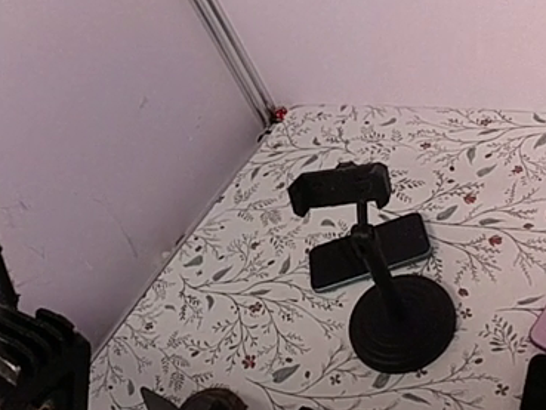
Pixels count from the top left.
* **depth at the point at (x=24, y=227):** 25.0 inches
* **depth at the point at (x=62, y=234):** 26.9 inches
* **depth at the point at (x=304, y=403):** 19.0 inches
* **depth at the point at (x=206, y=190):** 34.6 inches
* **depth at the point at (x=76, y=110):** 26.6 inches
